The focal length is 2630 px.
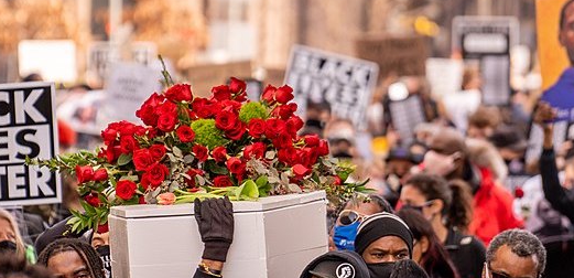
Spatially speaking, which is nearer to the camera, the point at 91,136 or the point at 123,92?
the point at 123,92

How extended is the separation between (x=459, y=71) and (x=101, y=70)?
279 inches

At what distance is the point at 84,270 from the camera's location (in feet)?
33.8

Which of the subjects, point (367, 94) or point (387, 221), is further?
point (367, 94)

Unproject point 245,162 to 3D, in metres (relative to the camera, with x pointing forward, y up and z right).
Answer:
(10.14, -0.09, -0.16)

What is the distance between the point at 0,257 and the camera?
787cm

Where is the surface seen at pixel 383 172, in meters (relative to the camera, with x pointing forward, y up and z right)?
(20.09, -0.26, 0.74)

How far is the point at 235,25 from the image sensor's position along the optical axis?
6278 centimetres

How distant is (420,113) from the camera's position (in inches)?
1083

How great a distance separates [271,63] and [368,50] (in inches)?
1242

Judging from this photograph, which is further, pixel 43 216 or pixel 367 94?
pixel 367 94

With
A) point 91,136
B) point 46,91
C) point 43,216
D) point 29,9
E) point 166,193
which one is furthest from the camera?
point 29,9

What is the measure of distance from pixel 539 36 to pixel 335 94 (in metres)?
6.60

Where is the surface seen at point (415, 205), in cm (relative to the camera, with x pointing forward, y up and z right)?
(1499, -38, 74)

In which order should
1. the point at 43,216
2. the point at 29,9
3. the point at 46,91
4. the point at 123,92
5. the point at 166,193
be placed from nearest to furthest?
1. the point at 166,193
2. the point at 46,91
3. the point at 43,216
4. the point at 123,92
5. the point at 29,9

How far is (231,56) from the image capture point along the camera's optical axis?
200ft

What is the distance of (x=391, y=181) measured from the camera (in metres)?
18.8

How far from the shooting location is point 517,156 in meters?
21.5

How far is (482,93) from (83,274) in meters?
21.1

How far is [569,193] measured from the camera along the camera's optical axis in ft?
51.3

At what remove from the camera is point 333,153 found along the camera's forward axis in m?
18.7

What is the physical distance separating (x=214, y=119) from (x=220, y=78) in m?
16.7

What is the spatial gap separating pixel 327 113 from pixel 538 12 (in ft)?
19.1
